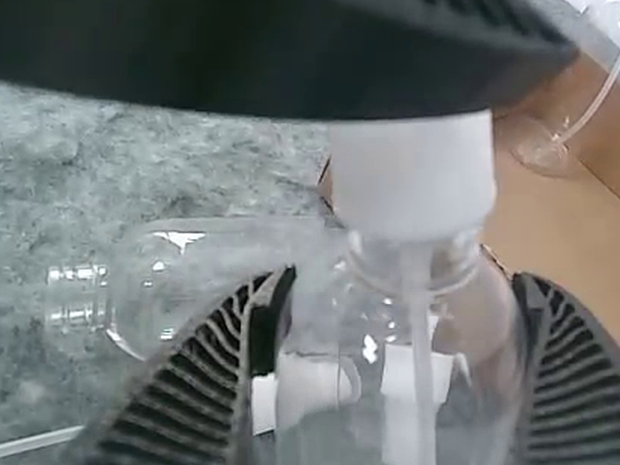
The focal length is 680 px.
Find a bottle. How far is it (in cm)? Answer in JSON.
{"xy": [410, 327], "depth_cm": 10.7}
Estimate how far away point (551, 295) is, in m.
0.119
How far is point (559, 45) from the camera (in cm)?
6.6
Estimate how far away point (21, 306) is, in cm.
19.8
